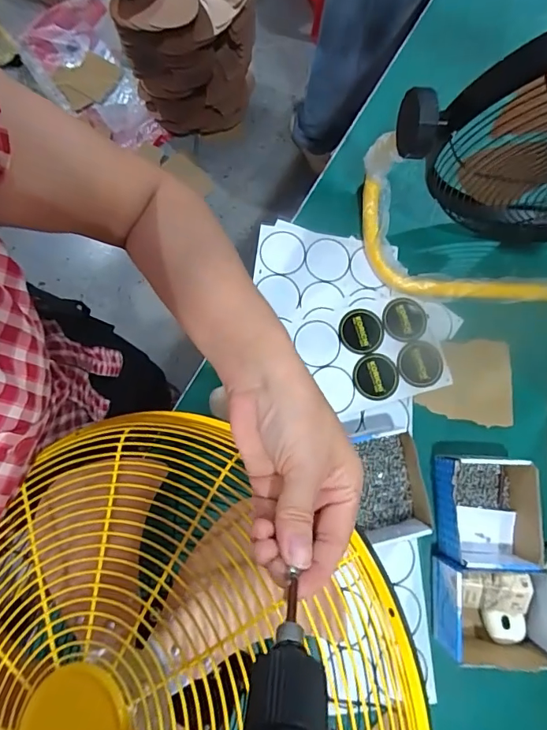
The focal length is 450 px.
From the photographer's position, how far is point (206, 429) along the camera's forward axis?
1.321 ft

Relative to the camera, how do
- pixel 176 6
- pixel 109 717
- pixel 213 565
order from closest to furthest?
pixel 109 717
pixel 213 565
pixel 176 6

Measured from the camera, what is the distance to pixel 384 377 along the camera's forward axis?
66.6 cm

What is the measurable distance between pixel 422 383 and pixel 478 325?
12.9cm

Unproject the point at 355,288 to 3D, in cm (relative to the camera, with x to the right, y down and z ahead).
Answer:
(12.8, -12.0, 68.0)

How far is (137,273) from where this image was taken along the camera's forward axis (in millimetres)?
1431

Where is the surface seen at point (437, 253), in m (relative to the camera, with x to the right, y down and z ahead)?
(0.260, -0.179, 0.693)

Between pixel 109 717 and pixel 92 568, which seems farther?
pixel 92 568

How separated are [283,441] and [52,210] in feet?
0.69

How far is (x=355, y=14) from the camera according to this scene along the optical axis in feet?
3.10

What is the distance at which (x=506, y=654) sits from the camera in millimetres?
602

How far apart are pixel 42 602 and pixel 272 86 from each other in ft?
5.55

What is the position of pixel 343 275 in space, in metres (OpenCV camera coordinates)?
(0.108, -0.140, 0.678)

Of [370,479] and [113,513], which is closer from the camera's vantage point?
[113,513]

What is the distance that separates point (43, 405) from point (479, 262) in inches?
25.21

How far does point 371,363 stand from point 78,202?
18.83 inches

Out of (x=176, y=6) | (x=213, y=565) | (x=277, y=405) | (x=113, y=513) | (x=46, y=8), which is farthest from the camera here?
(x=46, y=8)

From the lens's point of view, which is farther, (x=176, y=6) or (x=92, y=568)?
(x=176, y=6)

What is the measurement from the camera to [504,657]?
0.60m

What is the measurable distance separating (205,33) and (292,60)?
606 mm

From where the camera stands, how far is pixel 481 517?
0.64 m

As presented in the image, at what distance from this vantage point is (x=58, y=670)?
33.7cm

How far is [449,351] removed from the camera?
2.206ft
